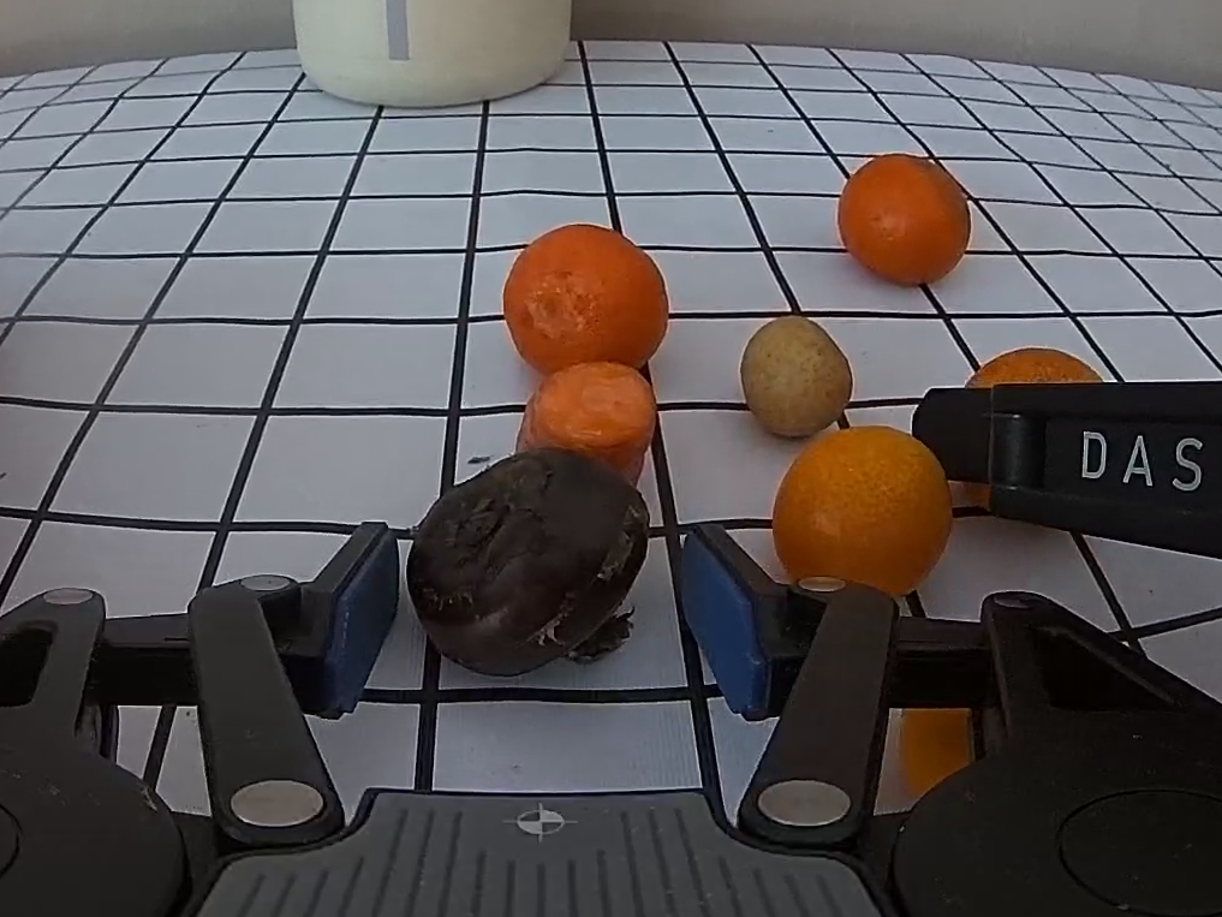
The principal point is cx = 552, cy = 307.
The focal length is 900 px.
Tell me the coordinates of the black grid in the camera's frame of reference, where the axes are x right, y down, z forward, in cm. -> [-9.0, -1.4, 26.2]
